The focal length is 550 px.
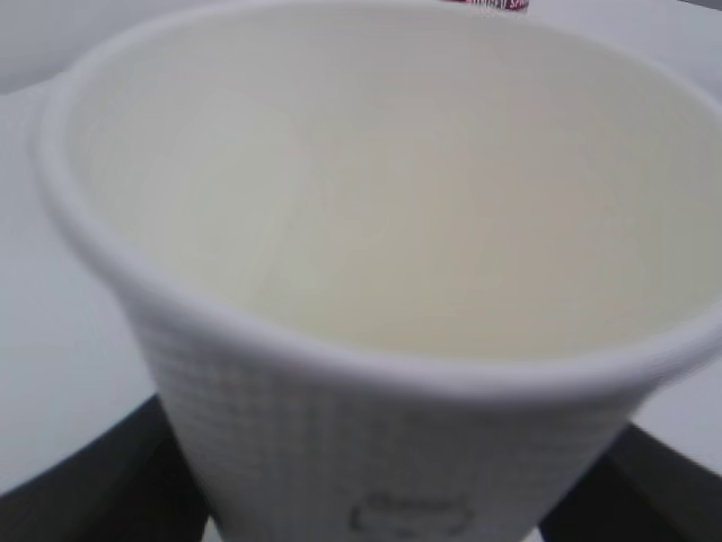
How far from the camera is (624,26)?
0.509m

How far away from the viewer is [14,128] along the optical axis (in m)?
0.334

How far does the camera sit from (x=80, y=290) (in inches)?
9.39

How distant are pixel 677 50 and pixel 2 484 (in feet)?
1.788

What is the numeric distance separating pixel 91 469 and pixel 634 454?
0.072 metres

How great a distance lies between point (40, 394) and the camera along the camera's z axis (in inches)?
7.91

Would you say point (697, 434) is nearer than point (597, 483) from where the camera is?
No

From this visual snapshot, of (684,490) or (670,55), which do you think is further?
(670,55)

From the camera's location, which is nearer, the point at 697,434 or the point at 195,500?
the point at 195,500

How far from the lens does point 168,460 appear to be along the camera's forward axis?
3.16 inches

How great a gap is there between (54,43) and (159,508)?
1.298ft

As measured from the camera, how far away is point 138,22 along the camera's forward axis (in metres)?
0.424

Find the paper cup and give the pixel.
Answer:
(372, 226)

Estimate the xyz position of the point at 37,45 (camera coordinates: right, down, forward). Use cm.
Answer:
(-21.6, -13.8, 37.4)

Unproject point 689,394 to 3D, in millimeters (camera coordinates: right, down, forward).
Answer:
(125, 54, 214)

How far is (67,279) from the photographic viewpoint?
0.244 m

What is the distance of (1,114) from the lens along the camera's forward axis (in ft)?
1.138
